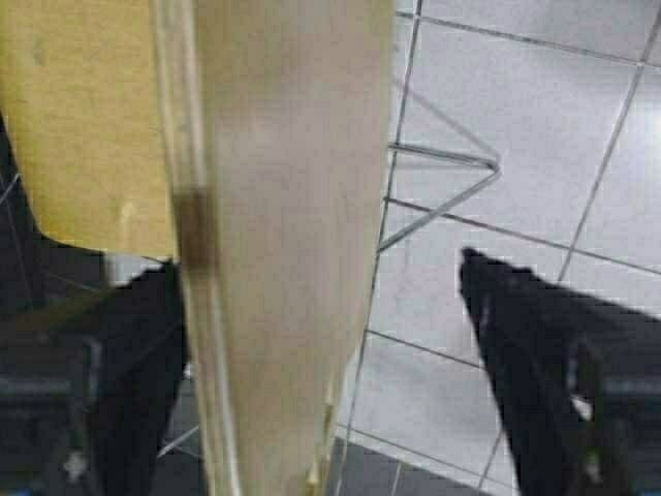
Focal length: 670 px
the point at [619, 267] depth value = 961 millimeters
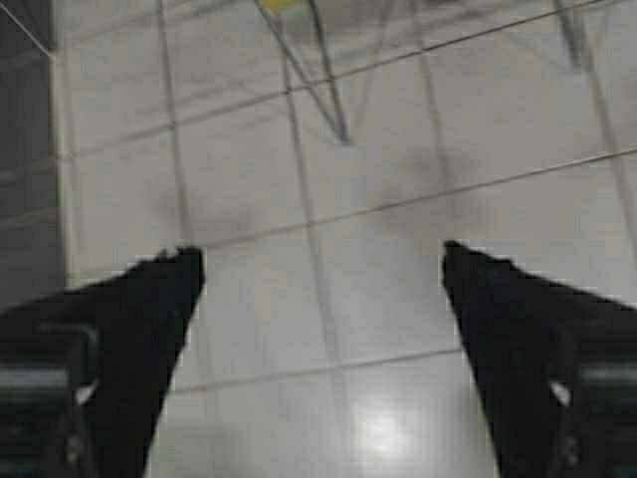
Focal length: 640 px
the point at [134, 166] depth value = 1413 millimeters
